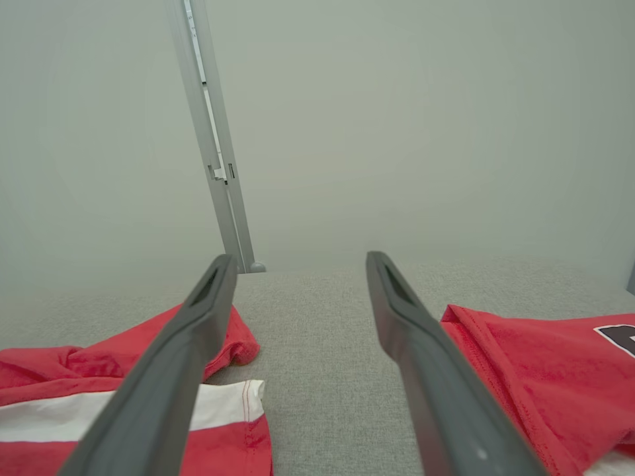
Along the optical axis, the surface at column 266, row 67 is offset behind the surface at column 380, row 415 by 414 millimetres.
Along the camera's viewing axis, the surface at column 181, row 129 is 733 millimetres out.
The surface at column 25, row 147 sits 754 millimetres from the camera.
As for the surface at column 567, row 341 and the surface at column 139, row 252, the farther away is the surface at column 139, row 252.
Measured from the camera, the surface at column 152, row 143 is 747 millimetres away.
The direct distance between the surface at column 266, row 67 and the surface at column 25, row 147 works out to 653 millimetres.
